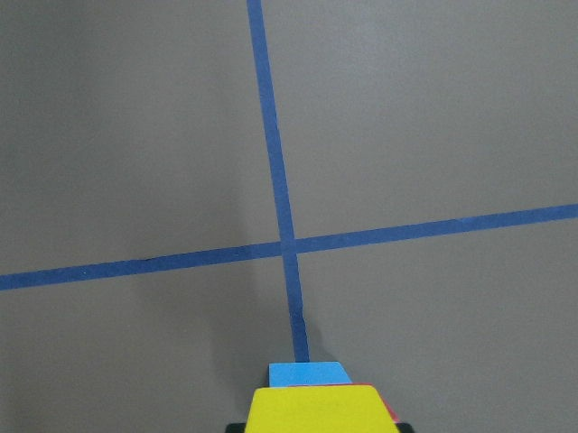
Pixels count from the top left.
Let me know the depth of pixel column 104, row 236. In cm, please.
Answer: Approximately 28.1 cm.
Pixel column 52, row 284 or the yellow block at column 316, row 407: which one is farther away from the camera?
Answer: Pixel column 52, row 284.
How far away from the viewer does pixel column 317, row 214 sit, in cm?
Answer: Approximately 29.0 cm.
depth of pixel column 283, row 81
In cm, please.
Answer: Approximately 29.3 cm.
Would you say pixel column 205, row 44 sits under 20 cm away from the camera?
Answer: No.
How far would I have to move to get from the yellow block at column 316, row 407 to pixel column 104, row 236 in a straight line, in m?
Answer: Approximately 0.191 m.
